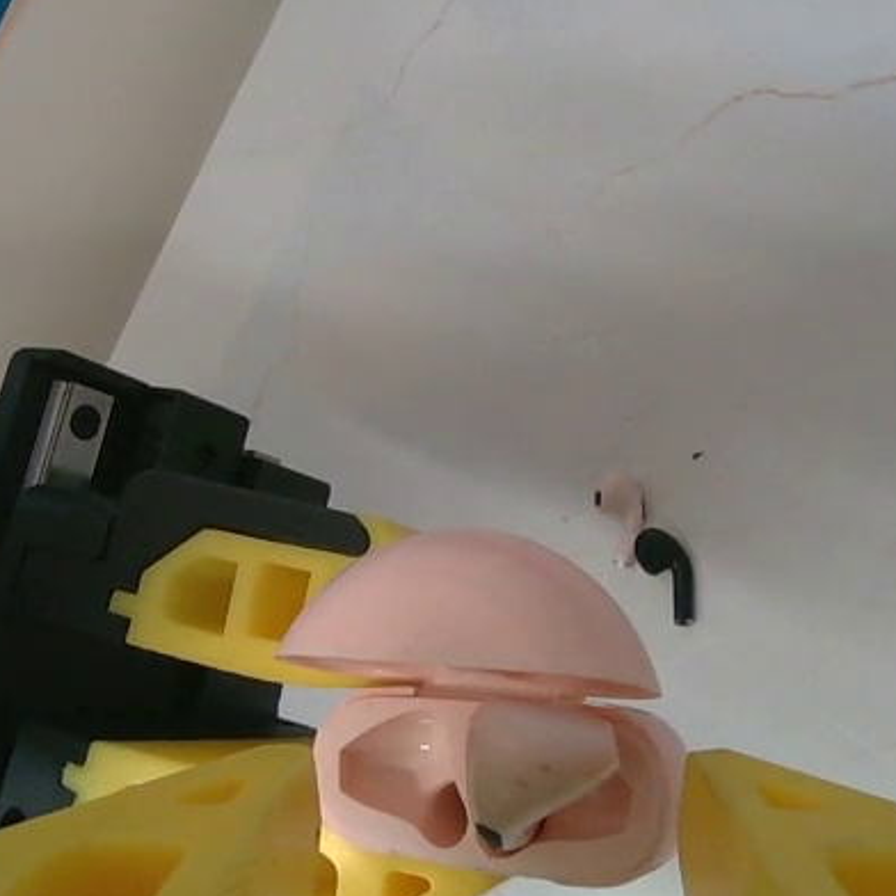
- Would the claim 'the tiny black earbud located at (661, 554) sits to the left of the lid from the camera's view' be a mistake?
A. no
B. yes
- B
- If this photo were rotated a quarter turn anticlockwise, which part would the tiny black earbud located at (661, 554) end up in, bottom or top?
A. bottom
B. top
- B
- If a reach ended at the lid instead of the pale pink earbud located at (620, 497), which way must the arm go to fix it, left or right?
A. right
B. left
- A
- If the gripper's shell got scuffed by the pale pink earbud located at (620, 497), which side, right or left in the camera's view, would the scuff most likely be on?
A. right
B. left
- A
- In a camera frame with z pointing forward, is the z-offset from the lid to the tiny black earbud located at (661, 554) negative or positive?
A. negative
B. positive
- B
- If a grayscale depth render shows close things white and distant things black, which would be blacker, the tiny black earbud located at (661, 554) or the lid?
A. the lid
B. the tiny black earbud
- B
